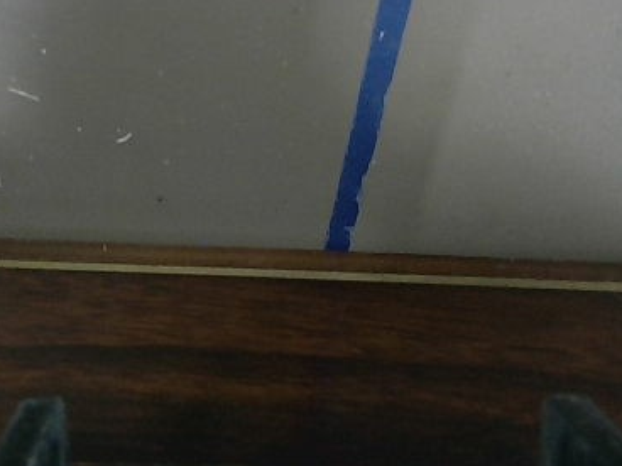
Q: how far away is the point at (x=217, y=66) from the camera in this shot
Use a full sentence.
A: The point at (x=217, y=66) sits 25.1 centimeters from the camera.
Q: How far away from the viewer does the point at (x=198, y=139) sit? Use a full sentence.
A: The scene depth at the point at (x=198, y=139) is 26.6 centimeters.
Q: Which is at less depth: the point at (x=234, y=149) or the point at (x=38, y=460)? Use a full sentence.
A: The point at (x=234, y=149) and the point at (x=38, y=460) differ in depth, and the closer of them is the point at (x=38, y=460).
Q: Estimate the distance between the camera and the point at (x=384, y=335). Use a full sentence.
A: The distance between the lens and the point at (x=384, y=335) is 27.8 centimeters.
